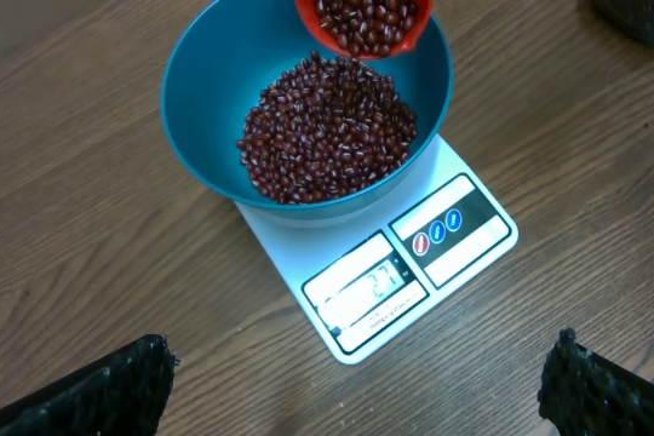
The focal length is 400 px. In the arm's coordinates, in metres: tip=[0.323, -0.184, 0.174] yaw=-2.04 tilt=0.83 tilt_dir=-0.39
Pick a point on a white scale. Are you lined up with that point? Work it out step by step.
White scale: at (397, 273)
Going straight down, the gripper lands at: (382, 368)
Gap right in the picture ~ 0.011 m
Gap up in the picture ~ 0.060 m
Picture right, in the arm's axes = (cos(yaw), sin(yaw)) = (cos(-2.04), sin(-2.04)) = (-0.452, -0.892)
Picture up, in the arm's axes = (-sin(yaw), cos(yaw)) = (0.892, -0.452)
Move = gap right * picture right + gap up * picture up = 0.011 * (-0.452, -0.892) + 0.060 * (0.892, -0.452) = (0.049, -0.037) m
Target = tip + move = (0.323, -0.184) + (0.049, -0.037) = (0.372, -0.221) m
Distance to move = sqrt(0.049**2 + (-0.037)**2) = 0.061 m
Lined up (within 0.02 m)? 0.061 >= 0.02, so no
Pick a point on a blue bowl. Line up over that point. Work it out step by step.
Blue bowl: at (205, 109)
Going straight down, the gripper lands at: (382, 368)
Gap right in the picture ~ -0.113 m
Gap up in the picture ~ 0.156 m
Picture right, in the arm's axes = (cos(yaw), sin(yaw)) = (cos(-2.04), sin(-2.04)) = (-0.452, -0.892)
Picture up, in the arm's axes = (-sin(yaw), cos(yaw)) = (0.892, -0.452)
Move = gap right * picture right + gap up * picture up = -0.113 * (-0.452, -0.892) + 0.156 * (0.892, -0.452) = (0.190, 0.030) m
Target = tip + move = (0.323, -0.184) + (0.190, 0.030) = (0.513, -0.154) m
Distance to move = sqrt(0.190**2 + 0.030**2) = 0.192 m
Lined up already (within 0.02 m)? 0.192 >= 0.02, so no
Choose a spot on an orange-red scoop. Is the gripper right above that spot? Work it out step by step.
Orange-red scoop: at (362, 24)
Going straight down, the gripper lands at: (382, 368)
Gap right in the picture ~ -0.004 m
Gap up in the picture ~ 0.147 m
Picture right, in the arm's axes = (cos(yaw), sin(yaw)) = (cos(-2.04), sin(-2.04)) = (-0.452, -0.892)
Picture up, in the arm's axes = (-sin(yaw), cos(yaw)) = (0.892, -0.452)
Move = gap right * picture right + gap up * picture up = -0.004 * (-0.452, -0.892) + 0.147 * (0.892, -0.452) = (0.133, -0.063) m
Target = tip + move = (0.323, -0.184) + (0.133, -0.063) = (0.456, -0.247) m
Distance to move = sqrt(0.133**2 + (-0.063)**2) = 0.147 m
Lined up (within 0.02 m)? 0.147 >= 0.02, so no
